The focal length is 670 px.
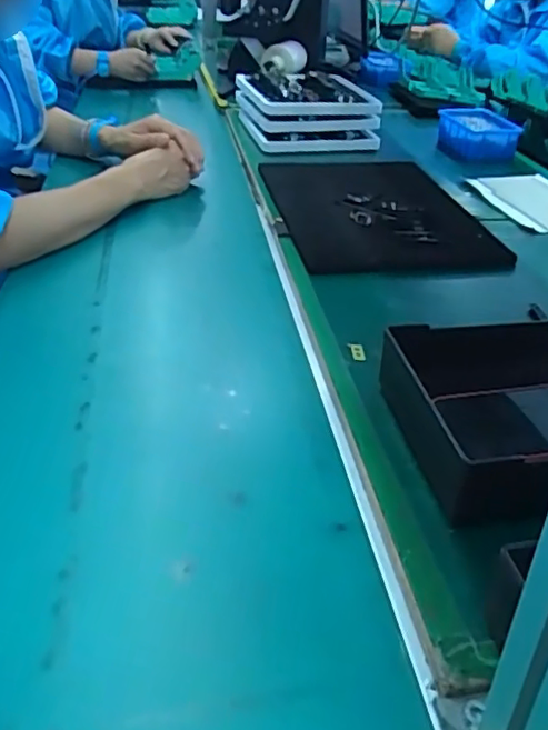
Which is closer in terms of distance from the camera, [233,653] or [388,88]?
[233,653]

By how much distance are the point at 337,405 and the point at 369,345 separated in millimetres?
80

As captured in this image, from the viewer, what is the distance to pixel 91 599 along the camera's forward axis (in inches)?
16.32

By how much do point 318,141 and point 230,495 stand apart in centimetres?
74.0

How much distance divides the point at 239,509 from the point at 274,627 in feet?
0.30

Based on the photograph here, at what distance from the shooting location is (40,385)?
22.45 inches

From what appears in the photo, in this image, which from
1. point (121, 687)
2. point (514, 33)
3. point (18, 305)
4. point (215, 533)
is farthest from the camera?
point (514, 33)

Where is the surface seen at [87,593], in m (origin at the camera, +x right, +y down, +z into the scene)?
(-0.110, 0.134, 0.418)

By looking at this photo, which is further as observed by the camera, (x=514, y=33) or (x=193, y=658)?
(x=514, y=33)

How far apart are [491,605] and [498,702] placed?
11.1 cm

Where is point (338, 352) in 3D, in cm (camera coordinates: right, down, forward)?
(5.9, -1.2, 61.1)

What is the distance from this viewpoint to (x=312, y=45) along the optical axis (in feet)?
4.45

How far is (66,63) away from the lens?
1.41 m

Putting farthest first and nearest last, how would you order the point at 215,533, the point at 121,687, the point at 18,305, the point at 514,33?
the point at 514,33 → the point at 18,305 → the point at 215,533 → the point at 121,687

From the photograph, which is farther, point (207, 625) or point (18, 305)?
point (18, 305)

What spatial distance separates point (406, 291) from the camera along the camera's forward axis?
71.3cm

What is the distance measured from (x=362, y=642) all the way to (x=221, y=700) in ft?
0.27

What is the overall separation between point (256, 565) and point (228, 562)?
1.8cm

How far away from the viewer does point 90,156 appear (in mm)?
1052

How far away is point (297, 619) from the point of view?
1.344 feet

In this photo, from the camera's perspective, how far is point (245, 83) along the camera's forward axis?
1.17 meters

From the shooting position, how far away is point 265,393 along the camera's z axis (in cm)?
59.4

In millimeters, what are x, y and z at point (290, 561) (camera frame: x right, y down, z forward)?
(11, 123, 442)
